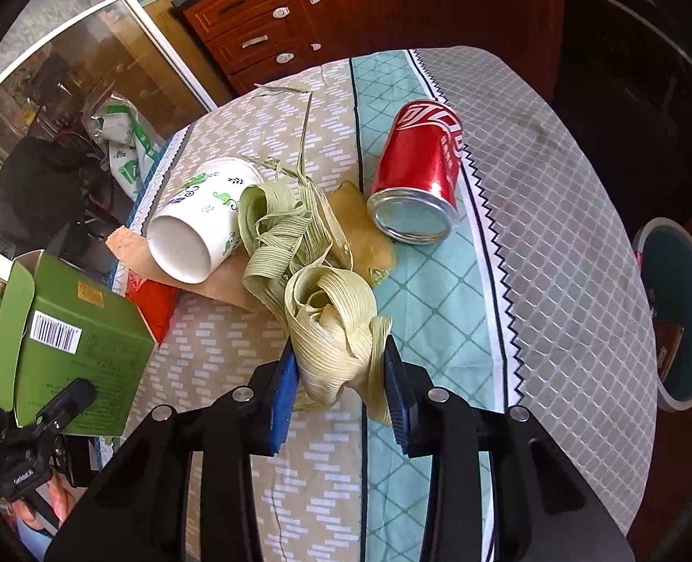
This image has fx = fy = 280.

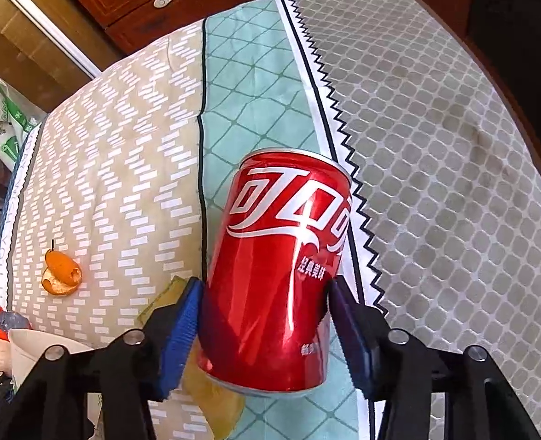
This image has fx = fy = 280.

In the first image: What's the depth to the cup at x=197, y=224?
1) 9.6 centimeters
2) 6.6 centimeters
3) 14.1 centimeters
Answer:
3) 14.1 centimeters
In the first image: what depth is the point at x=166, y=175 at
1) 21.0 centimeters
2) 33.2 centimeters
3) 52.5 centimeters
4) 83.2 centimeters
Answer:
2) 33.2 centimeters
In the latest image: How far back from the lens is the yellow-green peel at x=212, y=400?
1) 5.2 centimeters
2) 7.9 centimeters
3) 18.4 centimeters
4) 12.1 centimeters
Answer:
4) 12.1 centimeters
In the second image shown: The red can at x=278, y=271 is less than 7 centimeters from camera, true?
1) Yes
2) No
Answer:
2) No
